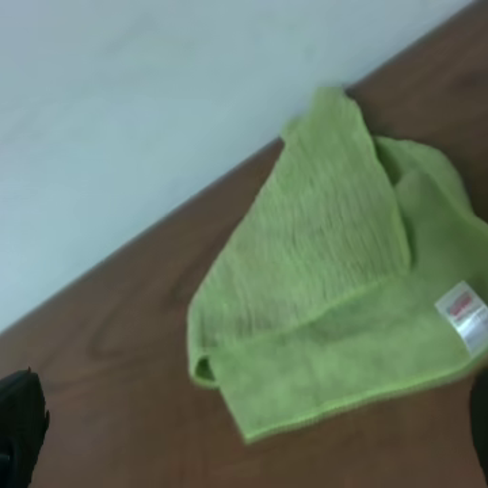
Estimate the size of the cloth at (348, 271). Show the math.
True span ~ 21.1 cm
Edge pixels: (217, 387), (458, 176)
Span in the image = sqrt((458 - 217)**2 + (387 - 176)**2) = 320 px
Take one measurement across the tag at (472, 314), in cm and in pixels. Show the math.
True span ~ 2.0 cm
Edge pixels: (455, 328), (485, 305)
Span in the image = sqrt((485 - 455)**2 + (328 - 305)**2) = 38 px
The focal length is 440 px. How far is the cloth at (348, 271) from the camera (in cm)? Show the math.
Distance = focal length * true span / span in the image = 440 * 21.1 / 320 = 29.0 cm
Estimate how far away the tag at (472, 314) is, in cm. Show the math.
Distance = focal length * true span / span in the image = 440 * 2.0 / 38 = 23.2 cm
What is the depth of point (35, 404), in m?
0.09
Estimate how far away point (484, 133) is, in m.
0.30
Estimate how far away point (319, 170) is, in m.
0.35
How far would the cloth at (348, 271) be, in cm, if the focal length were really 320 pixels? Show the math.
Distance = focal length * true span / span in the image = 320 * 21.1 / 320 = 21.1 cm
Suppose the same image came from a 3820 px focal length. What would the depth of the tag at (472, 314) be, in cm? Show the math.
Distance = focal length * true span / span in the image = 3820 * 2.0 / 38 = 201.1 cm
